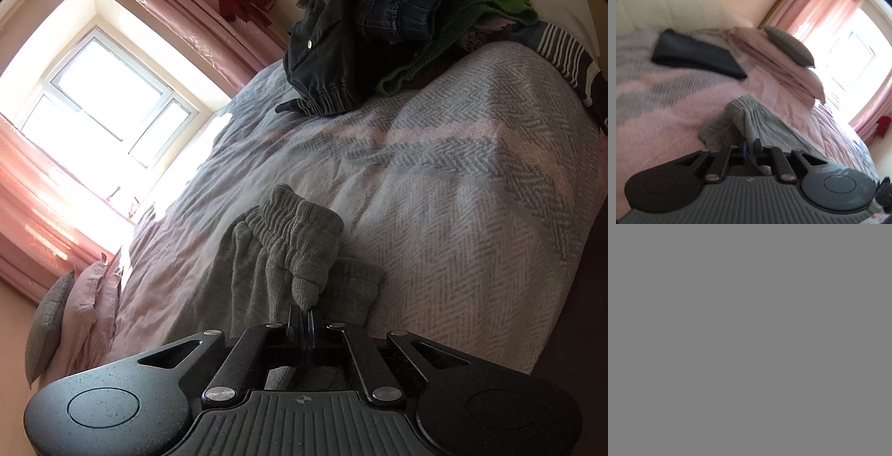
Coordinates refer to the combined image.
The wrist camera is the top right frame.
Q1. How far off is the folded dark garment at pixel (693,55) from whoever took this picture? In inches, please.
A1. 12.9 inches.

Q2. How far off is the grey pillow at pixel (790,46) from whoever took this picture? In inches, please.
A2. 26.5 inches.

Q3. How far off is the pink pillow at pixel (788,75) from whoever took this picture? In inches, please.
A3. 27.4 inches.

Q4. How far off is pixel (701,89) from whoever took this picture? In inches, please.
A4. 10.4 inches.

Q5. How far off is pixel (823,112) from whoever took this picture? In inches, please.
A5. 34.1 inches.

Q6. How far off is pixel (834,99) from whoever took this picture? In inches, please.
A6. 93.5 inches.

